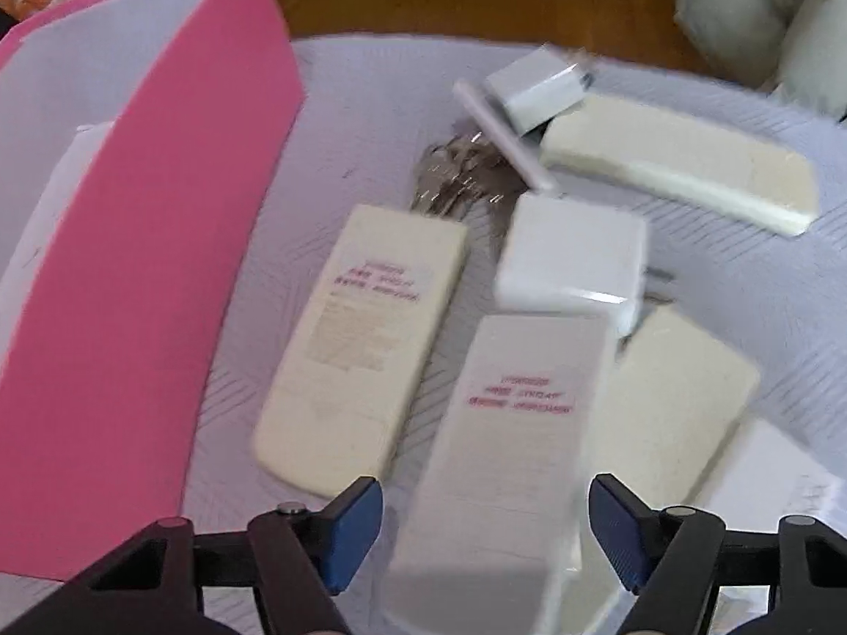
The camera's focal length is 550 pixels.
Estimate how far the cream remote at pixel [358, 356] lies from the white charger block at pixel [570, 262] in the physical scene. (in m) 0.089m
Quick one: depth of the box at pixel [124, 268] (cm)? 15.8cm
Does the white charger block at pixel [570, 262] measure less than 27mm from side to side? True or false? false
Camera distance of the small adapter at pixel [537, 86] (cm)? 23.4cm
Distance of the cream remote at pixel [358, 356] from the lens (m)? 0.207m
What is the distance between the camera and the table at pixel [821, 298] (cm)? 22.7cm
